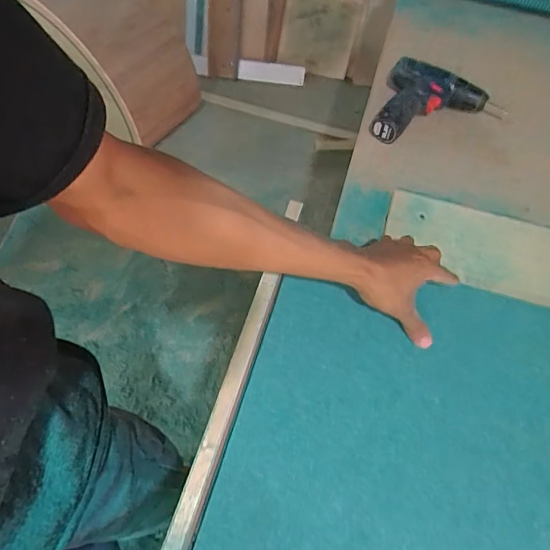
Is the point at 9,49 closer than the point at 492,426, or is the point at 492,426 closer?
the point at 9,49

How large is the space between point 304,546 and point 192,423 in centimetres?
88.4

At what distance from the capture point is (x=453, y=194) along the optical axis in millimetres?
654

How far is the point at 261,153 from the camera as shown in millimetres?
1779

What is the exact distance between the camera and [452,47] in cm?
88.3

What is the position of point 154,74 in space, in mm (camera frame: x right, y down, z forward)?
(-440, -731, 1610)

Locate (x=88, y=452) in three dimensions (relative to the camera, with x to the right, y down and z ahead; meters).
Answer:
(-0.187, 0.178, 0.445)

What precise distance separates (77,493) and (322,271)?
321 mm

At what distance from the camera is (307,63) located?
195.7cm

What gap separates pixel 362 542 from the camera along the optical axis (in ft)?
1.337

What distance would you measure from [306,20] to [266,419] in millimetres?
1908

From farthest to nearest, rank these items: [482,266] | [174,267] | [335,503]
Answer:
[174,267]
[482,266]
[335,503]

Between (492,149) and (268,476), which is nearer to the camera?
(268,476)

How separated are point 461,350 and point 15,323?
0.447 meters

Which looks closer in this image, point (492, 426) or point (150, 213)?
point (150, 213)

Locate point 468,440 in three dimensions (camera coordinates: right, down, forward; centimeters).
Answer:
(20.1, 17.2, 45.9)

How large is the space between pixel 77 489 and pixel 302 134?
1.619 metres

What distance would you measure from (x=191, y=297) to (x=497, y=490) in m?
1.133

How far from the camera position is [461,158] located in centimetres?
68.9

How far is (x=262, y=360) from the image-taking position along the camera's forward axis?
49.0 centimetres

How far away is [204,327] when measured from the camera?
4.570 feet

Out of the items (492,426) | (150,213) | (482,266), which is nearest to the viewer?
(150,213)

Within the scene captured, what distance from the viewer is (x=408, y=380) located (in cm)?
49.1
